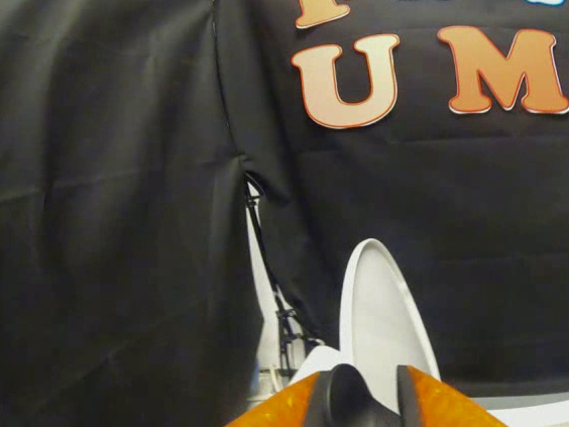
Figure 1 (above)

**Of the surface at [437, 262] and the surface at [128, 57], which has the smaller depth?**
Measured from the camera, the closer of the surface at [437, 262] and the surface at [128, 57] is the surface at [128, 57].

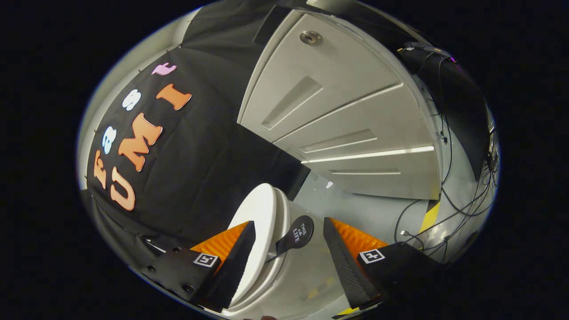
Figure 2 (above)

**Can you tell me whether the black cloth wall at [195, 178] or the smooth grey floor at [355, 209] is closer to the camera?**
Between the black cloth wall at [195, 178] and the smooth grey floor at [355, 209], the one more in the foreground is the smooth grey floor.

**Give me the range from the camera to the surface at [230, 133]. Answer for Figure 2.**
The distance from the camera to the surface at [230, 133] is 90.4 cm.

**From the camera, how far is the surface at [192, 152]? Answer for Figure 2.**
From the lens, the surface at [192, 152] is about 79.0 cm away.

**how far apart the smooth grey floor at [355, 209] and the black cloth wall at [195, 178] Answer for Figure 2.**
The smooth grey floor at [355, 209] and the black cloth wall at [195, 178] are 93.5 cm apart.

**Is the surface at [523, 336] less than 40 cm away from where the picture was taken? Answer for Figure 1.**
no

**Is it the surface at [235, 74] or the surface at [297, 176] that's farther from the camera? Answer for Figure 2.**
Given the surface at [235, 74] and the surface at [297, 176], the farther one from the lens is the surface at [297, 176].

